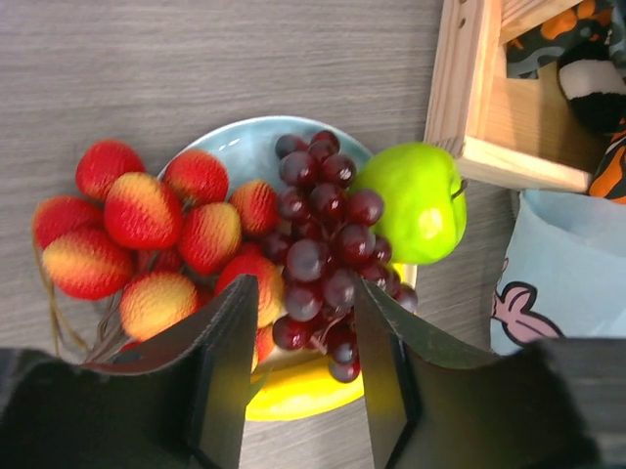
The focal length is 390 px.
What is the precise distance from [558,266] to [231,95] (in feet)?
0.837

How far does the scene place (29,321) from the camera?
0.734 feet

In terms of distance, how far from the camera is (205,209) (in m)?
0.204

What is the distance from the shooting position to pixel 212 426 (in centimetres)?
7.7

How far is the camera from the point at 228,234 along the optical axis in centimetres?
20.2

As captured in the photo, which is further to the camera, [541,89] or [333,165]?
[541,89]

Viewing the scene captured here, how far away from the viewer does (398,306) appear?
108 millimetres

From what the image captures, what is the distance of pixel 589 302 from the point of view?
243 millimetres

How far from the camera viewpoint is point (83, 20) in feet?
0.745

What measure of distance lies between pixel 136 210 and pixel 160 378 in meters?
0.146

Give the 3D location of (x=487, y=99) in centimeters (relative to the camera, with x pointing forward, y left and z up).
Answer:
(27.3, -12.4, 9.8)

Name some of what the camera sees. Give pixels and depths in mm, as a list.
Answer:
- grapes (323, 248): 184 mm

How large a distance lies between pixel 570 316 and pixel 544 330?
0.026 meters

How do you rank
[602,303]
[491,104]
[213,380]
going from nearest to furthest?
[213,380] < [602,303] < [491,104]

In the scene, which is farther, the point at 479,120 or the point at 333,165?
the point at 479,120

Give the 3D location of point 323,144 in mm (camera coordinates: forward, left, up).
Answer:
(228, -6, 55)

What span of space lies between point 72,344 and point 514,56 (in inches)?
15.85

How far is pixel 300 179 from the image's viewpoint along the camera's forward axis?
0.695 ft
